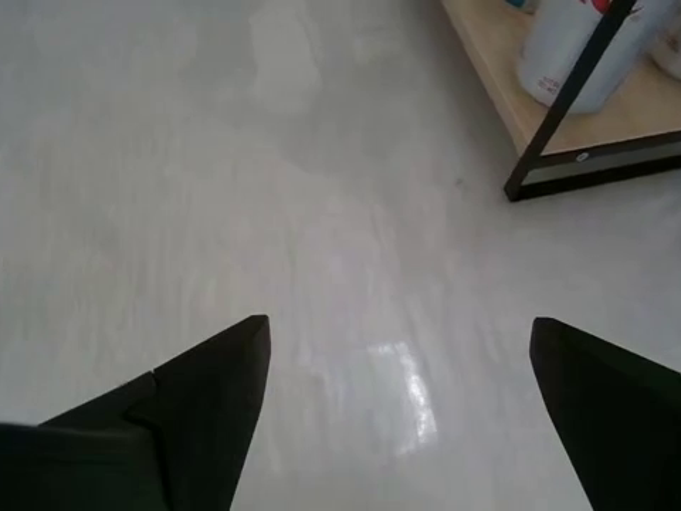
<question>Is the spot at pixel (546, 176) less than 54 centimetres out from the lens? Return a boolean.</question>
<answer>True</answer>
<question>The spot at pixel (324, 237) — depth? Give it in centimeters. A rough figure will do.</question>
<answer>29 centimetres.</answer>
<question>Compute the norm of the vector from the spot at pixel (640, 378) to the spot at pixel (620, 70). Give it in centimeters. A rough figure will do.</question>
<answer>24 centimetres.</answer>
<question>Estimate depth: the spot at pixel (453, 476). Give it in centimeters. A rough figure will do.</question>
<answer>23 centimetres.</answer>
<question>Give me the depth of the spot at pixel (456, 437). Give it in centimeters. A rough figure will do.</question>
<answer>24 centimetres.</answer>
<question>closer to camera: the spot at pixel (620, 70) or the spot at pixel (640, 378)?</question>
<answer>The spot at pixel (640, 378).</answer>
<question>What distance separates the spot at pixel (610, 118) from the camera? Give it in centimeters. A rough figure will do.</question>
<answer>28 centimetres.</answer>
